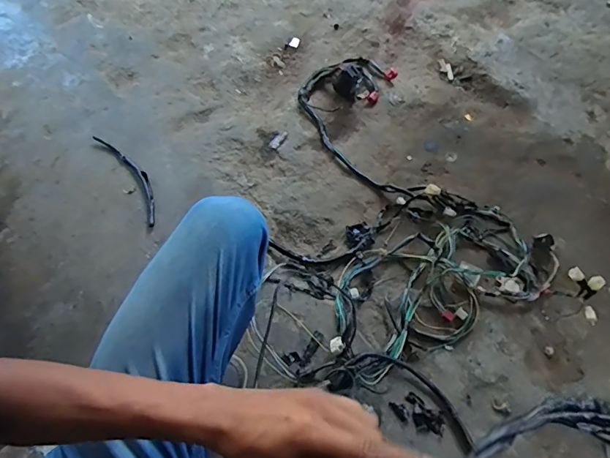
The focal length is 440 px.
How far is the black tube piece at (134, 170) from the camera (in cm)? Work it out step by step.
Edge pixels: (94, 135), (152, 228)
True size: about 24.0 cm
Size in pixels = sqrt((152 - 94)^2 + (228 - 135)^2) = 110 px
Depth = focal length * true size / size in pixels = 440 * 24.0 / 110 = 96.0 cm
